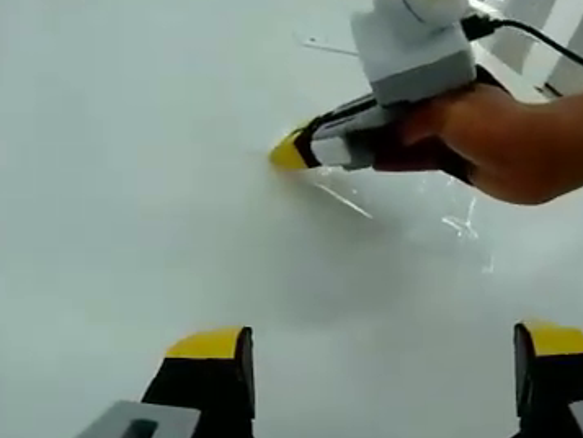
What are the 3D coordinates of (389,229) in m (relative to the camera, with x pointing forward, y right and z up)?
(0.284, 0.082, -0.010)

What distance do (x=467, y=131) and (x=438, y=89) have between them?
0.111ft

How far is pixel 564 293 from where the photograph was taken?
261 millimetres

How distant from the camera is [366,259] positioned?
10.17 inches

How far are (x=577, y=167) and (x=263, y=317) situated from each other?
0.674ft

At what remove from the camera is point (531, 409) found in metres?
0.064

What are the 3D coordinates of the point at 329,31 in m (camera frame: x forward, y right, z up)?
(0.602, 0.059, 0.362)

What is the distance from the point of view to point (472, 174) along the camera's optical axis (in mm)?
197

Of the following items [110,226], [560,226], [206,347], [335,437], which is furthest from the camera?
[560,226]

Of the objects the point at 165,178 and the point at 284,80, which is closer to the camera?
the point at 165,178

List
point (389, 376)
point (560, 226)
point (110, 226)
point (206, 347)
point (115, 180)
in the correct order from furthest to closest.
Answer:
point (560, 226) → point (115, 180) → point (110, 226) → point (389, 376) → point (206, 347)

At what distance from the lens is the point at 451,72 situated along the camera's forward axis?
173mm

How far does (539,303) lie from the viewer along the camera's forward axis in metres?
0.250

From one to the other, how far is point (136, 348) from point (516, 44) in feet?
14.406

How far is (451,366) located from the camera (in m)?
0.204

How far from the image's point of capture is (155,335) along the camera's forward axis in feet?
0.617

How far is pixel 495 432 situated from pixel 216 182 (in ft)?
0.916

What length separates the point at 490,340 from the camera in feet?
0.723

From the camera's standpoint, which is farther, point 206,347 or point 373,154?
point 373,154

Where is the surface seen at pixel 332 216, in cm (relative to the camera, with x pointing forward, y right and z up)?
(28.1, 3.3, 0.2)

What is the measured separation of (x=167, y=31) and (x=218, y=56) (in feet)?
0.378

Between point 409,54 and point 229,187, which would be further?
point 229,187

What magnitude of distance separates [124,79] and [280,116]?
195 millimetres
